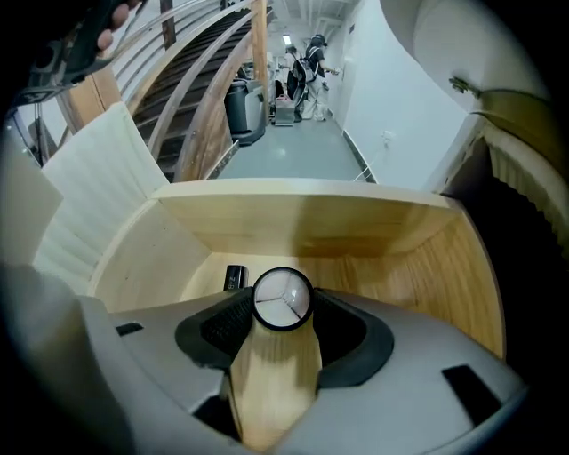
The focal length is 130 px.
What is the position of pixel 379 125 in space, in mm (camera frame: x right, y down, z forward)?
(809, -852, 854)

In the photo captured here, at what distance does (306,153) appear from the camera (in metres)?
1.364

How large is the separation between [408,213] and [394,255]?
0.347 feet

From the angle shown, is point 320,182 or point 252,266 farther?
point 252,266

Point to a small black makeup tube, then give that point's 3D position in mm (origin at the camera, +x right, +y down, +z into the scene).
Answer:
(234, 277), at (-55, 58, 136)

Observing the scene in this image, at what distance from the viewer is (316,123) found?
6.651 feet

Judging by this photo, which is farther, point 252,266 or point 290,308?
point 252,266

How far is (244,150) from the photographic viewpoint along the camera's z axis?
1.353 meters

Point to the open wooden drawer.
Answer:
(391,266)

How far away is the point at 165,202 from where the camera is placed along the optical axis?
8.5cm

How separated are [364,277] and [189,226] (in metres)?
0.203

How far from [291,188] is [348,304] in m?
0.074

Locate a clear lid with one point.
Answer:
(281, 300)

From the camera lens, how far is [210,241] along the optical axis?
0.142 metres

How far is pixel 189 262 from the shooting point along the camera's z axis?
141 millimetres

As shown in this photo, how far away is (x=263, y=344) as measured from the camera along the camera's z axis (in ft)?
0.367

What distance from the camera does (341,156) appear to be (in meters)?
1.370

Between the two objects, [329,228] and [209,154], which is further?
[209,154]

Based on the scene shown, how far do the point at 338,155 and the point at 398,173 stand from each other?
851 millimetres

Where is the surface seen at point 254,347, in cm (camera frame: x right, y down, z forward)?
(-3.2, 12.9, 10.9)
